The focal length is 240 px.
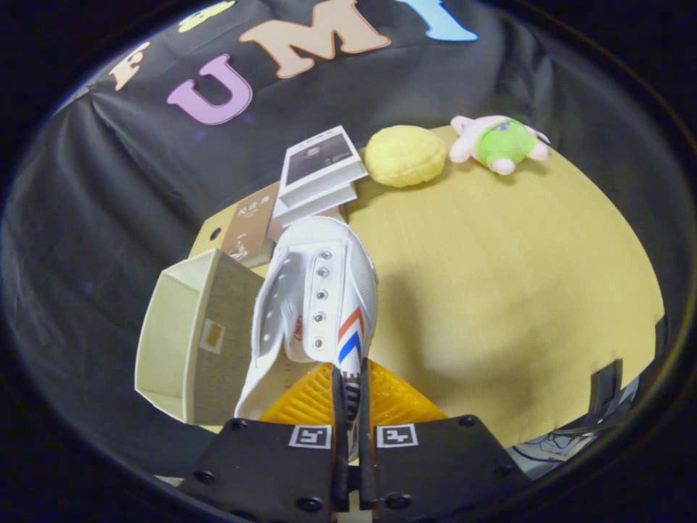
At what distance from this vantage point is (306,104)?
0.615m

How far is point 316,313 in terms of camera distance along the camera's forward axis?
0.481 feet

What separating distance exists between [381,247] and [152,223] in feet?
3.179

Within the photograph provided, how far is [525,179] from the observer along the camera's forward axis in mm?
342

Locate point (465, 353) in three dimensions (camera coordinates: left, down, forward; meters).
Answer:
(-0.145, 0.129, 0.249)

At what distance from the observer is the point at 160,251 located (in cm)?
79.0

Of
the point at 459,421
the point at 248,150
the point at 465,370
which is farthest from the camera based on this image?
the point at 248,150

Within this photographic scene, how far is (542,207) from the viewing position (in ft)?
0.986

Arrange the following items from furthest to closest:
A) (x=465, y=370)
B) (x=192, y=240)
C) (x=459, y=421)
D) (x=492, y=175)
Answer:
(x=192, y=240)
(x=492, y=175)
(x=465, y=370)
(x=459, y=421)

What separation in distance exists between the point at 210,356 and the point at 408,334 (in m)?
0.253

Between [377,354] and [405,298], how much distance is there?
0.322 feet

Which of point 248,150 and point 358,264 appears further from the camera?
point 248,150

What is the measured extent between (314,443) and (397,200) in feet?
1.488

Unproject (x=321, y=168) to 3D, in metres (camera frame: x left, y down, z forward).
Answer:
(0.051, -0.202, 0.420)

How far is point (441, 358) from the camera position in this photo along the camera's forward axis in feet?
0.850

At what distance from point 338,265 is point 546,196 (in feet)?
1.369

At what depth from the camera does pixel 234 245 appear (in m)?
0.535

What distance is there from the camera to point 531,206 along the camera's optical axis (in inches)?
12.29

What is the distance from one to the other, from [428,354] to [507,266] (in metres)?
0.181

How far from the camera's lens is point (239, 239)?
54.1 centimetres

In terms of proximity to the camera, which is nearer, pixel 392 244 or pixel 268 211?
pixel 392 244

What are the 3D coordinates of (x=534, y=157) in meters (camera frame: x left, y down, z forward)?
(-0.347, -0.232, 0.303)
